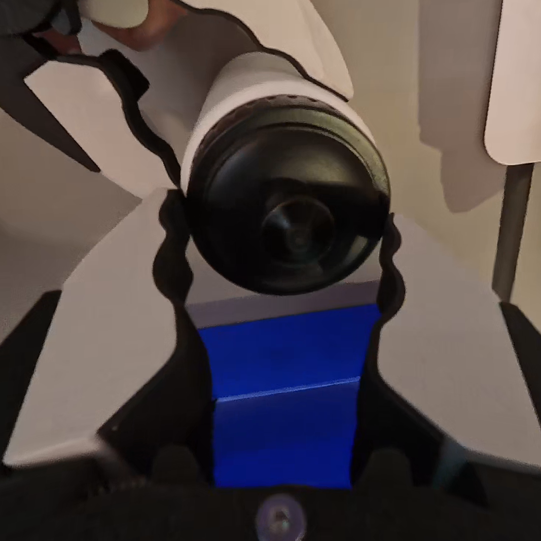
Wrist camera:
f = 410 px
Between pixel (91, 5) and pixel (271, 367), the object deeper in the scene is pixel (271, 367).
The camera sees pixel (324, 382) at a depth of 309mm.
The z-distance from the camera to pixel (2, 237) is 339mm.
The depth at pixel (4, 193) is 320mm.
The distance separating pixel (360, 220) and pixel (4, 193) is roughly 306mm.
